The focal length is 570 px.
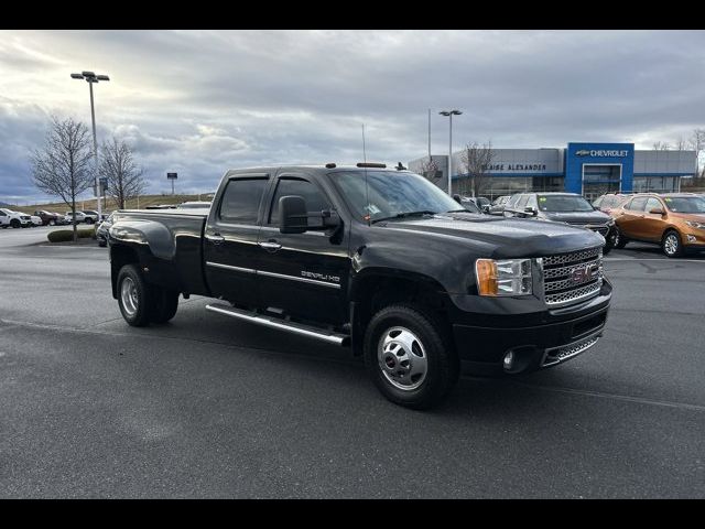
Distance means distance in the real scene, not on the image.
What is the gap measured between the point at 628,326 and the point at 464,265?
4.10 meters

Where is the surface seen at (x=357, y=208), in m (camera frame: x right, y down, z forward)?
(0.04, -0.48, 4.97)

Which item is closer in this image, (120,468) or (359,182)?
(120,468)

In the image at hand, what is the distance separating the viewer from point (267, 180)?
19.2ft

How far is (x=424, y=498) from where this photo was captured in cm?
314

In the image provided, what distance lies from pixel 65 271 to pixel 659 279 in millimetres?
13880

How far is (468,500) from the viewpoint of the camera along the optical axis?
123 inches

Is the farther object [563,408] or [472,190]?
[472,190]

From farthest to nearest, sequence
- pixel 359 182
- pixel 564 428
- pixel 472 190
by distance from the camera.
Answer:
1. pixel 472 190
2. pixel 359 182
3. pixel 564 428

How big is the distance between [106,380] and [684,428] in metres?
4.77

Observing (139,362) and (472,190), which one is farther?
(472,190)

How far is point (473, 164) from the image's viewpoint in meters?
53.8

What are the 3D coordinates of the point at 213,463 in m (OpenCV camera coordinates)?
(-0.87, 1.25, 3.58)

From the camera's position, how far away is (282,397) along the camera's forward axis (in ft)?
15.6

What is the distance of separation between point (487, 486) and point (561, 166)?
61.7 meters

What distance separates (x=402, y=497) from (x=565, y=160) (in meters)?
61.2

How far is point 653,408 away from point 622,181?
60.1 m

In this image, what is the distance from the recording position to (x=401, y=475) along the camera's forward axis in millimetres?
3398

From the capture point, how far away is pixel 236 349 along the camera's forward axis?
6.29 m

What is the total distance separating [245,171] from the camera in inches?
242

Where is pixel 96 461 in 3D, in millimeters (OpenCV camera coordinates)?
(-1627, 1249, 3631)

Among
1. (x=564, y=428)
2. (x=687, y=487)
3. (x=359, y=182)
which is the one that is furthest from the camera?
(x=359, y=182)

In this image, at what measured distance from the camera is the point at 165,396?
4.84 meters
